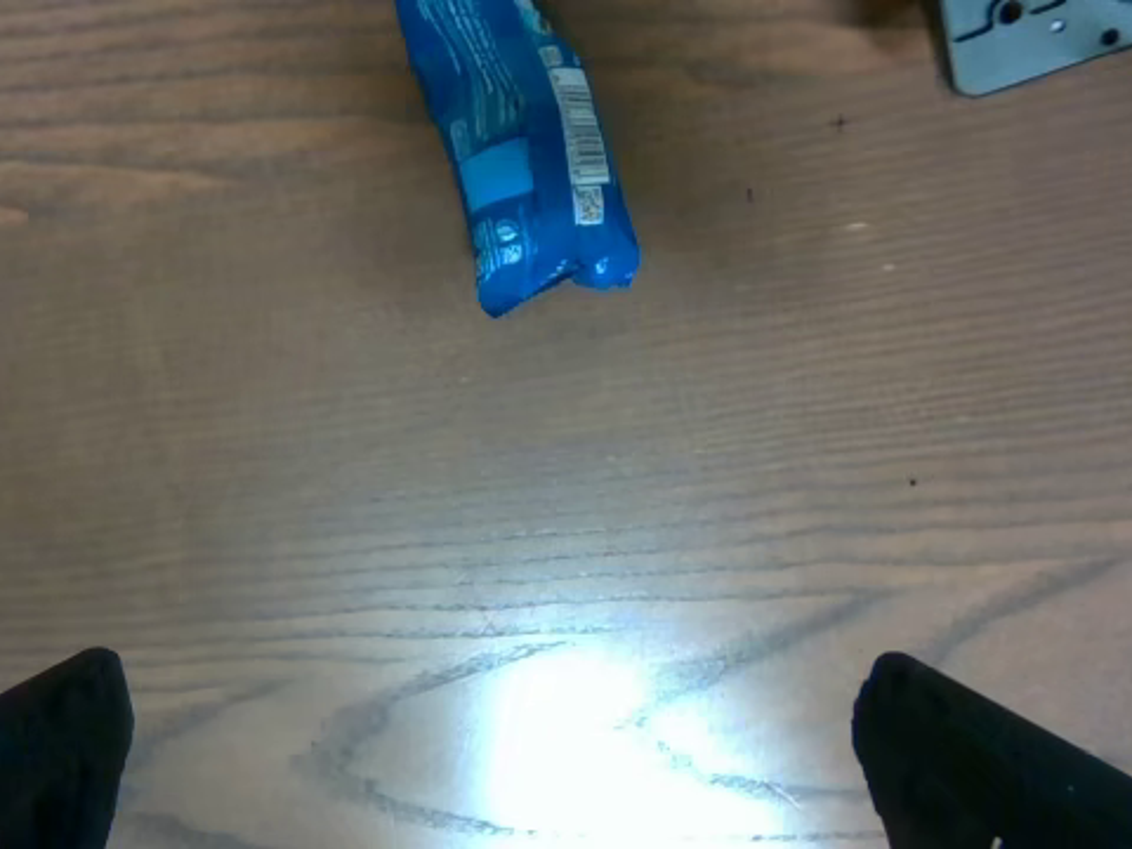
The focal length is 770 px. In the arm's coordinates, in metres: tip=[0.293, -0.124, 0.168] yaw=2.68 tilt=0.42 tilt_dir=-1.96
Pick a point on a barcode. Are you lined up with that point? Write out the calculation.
Barcode: pixel (571, 93)
Going straight down, the gripper lands at: (498, 504)
Gap right in the image ~ 0.021 m
Gap up in the image ~ 0.131 m
Image right, in the arm's axes = (cos(yaw), sin(yaw)) = (cos(2.68), sin(2.68)) = (-0.895, 0.445)
Image up, in the arm's axes = (-sin(yaw), cos(yaw)) = (-0.445, -0.895)
Move = gap right * image right + gap up * image up = 0.021 * (-0.895, 0.445) + 0.131 * (-0.445, -0.895) = (-0.077, -0.108) m
Target = tip + move = (0.293, -0.124) + (-0.077, -0.108) = (0.216, -0.232) m
Distance to move = sqrt((-0.077)**2 + (-0.108)**2) = 0.133 m
Lined up (within 0.02 m)? 0.133 >= 0.02, so no
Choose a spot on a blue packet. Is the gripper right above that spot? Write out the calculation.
Blue packet: pixel (498, 71)
Going straight down, the gripper lands at: (498, 504)
Gap right in the image ~ -0.002 m
Gap up in the image ~ 0.137 m
Image right, in the arm's axes = (cos(yaw), sin(yaw)) = (cos(2.68), sin(2.68)) = (-0.895, 0.445)
Image up, in the arm's axes = (-sin(yaw), cos(yaw)) = (-0.445, -0.895)
Move = gap right * image right + gap up * image up = -0.002 * (-0.895, 0.445) + 0.137 * (-0.445, -0.895) = (-0.059, -0.124) m
Target = tip + move = (0.293, -0.124) + (-0.059, -0.124) = (0.234, -0.248) m
Distance to move = sqrt((-0.059)**2 + (-0.124)**2) = 0.137 m
Lined up (within 0.02 m)? 0.137 >= 0.02, so no
